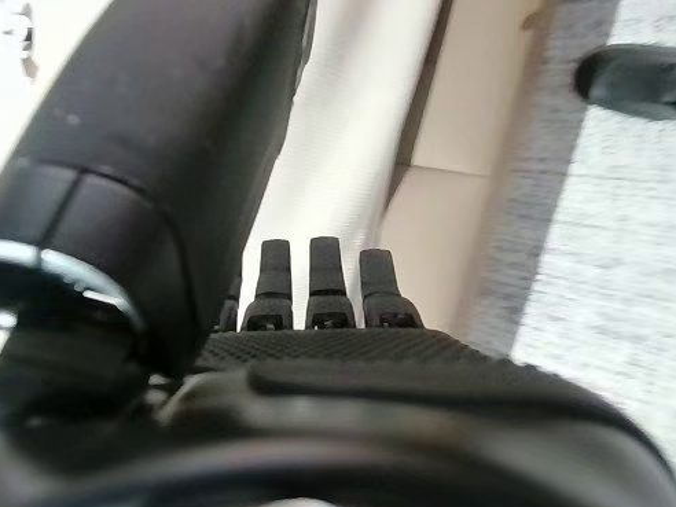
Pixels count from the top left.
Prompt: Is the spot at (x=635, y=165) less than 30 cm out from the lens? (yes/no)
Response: No.

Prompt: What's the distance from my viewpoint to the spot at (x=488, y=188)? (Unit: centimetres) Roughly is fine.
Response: 46 cm.

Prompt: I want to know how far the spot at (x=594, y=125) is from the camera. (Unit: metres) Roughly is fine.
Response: 0.64 m.

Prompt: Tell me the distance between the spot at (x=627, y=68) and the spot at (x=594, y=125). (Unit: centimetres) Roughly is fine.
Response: 8 cm.

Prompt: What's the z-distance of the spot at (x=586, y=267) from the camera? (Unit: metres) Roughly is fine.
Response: 0.68 m.

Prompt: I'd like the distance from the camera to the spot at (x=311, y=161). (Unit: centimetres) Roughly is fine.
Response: 34 cm.

